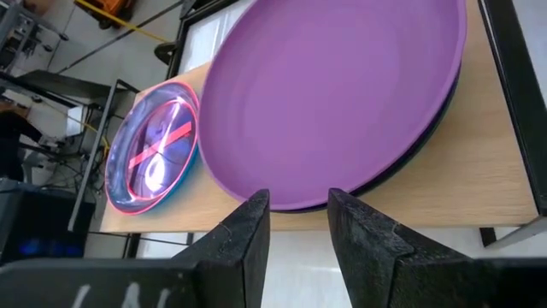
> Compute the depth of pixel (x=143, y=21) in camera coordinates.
It's 2978 millimeters away.
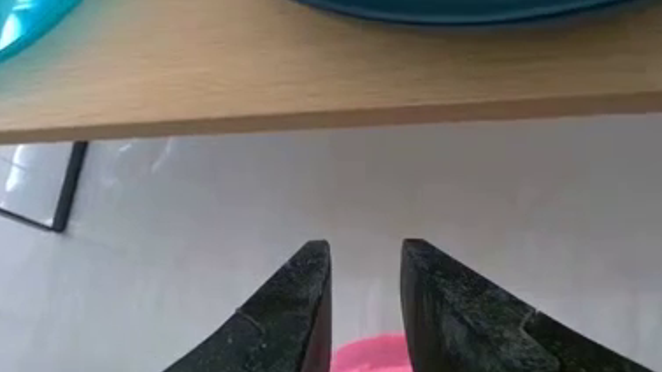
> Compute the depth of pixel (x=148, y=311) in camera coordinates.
It's 335 millimeters away.
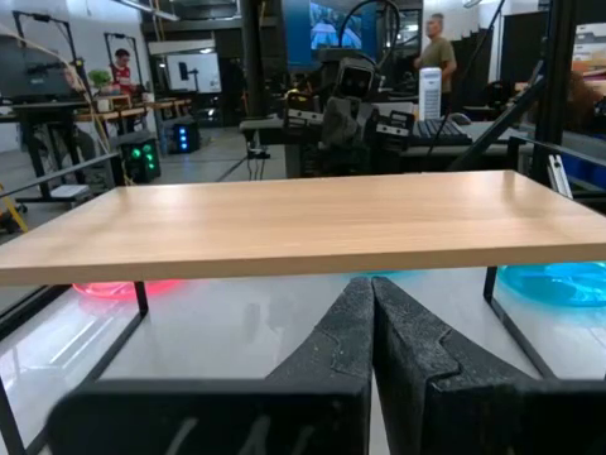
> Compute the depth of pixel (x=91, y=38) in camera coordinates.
It's 4305 millimeters away.
